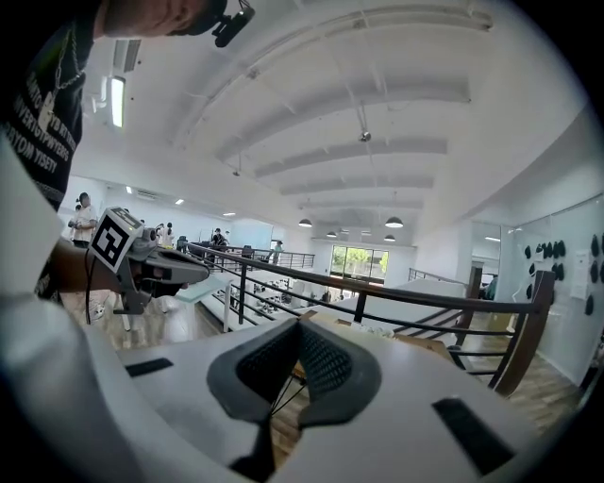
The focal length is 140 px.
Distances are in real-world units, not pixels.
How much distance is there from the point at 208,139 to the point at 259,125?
144.9 centimetres

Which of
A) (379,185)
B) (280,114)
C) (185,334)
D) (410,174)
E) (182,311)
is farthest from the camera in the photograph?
(379,185)

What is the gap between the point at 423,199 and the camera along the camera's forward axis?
416.0 cm

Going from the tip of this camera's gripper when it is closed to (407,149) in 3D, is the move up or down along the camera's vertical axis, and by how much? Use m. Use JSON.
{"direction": "up", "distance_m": 2.178}

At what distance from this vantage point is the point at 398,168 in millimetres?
3173

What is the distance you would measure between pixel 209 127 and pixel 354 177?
4260mm

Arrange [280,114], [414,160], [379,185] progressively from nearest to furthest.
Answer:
[280,114]
[414,160]
[379,185]

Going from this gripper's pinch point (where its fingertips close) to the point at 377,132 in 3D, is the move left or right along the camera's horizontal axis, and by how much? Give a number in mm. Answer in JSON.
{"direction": "right", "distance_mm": 1556}

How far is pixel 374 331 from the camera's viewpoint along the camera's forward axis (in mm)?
714

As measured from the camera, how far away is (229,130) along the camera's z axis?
2.510m

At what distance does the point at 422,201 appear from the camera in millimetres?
4291

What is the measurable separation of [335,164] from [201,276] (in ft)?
14.406

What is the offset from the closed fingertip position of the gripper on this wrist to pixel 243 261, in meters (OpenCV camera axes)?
(-0.722, 0.133, 1.578)

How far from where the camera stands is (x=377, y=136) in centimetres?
237.5

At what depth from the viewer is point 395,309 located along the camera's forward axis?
75.96 inches

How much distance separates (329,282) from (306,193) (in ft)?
16.003

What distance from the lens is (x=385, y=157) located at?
290.3 cm

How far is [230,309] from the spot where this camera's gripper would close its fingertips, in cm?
226.1

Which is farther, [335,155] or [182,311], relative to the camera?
[335,155]

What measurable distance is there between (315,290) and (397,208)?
6.751 metres

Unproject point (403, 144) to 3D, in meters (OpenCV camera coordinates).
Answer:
(2.223, -2.243, 2.353)

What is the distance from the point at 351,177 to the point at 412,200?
2.591m

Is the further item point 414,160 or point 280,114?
point 414,160

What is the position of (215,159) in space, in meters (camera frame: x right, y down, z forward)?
(-2.626, -2.644, 3.564)

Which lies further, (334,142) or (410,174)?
(410,174)

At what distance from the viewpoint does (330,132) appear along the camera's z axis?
255.5 centimetres

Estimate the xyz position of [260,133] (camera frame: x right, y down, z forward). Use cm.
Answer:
(-89.1, -245.4, 255.5)
